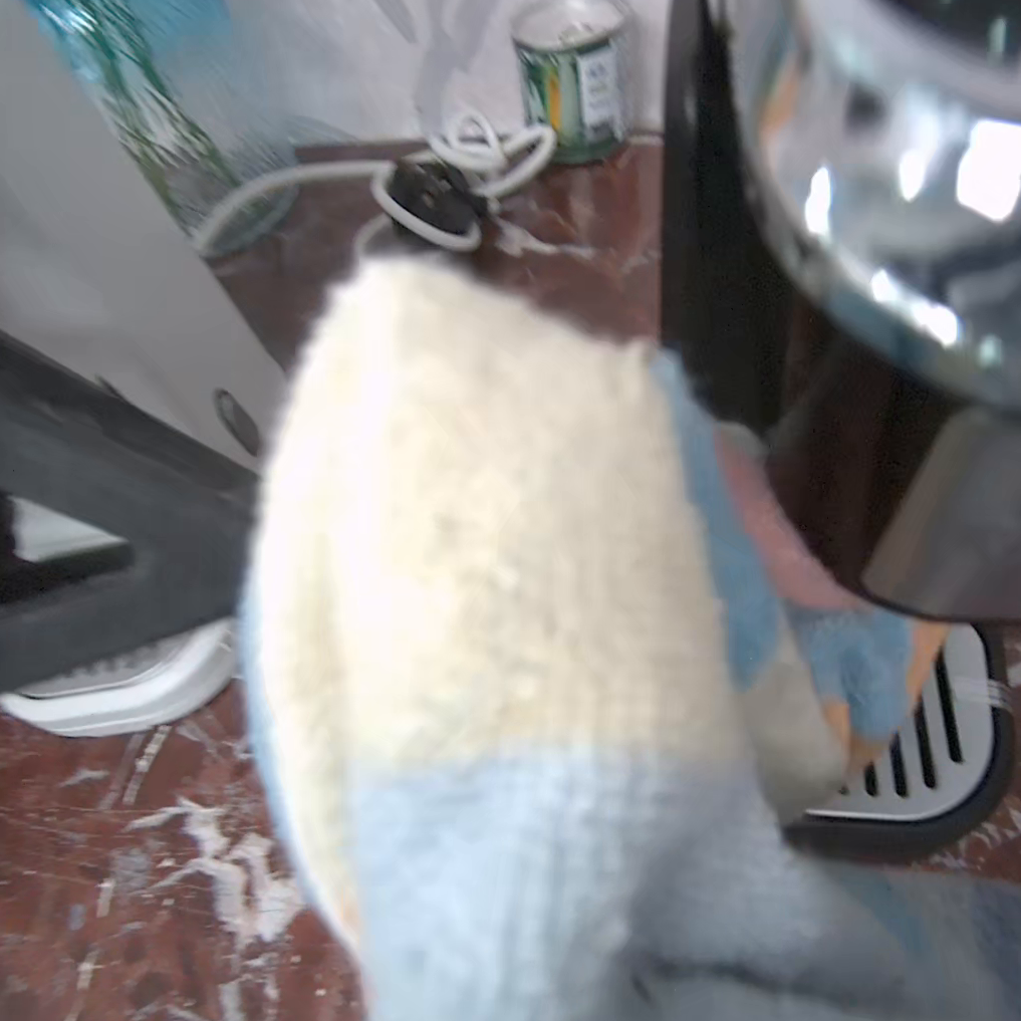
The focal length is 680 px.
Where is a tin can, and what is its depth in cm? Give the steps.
Pixel: (567, 32)
Edges: (521, 85), (624, 67)
Apparent size = √((624 − 521)² + (85 − 67)²) = 105 px
True size ≈ 6.3 cm
Depth = focal length × true size / apparent size = 680 × 6.3 / 105 = 40.8 cm
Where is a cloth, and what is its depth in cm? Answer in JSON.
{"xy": [540, 714], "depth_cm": 4.6}
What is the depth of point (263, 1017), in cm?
23.9
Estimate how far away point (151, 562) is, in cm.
9.8
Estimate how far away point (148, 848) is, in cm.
27.3
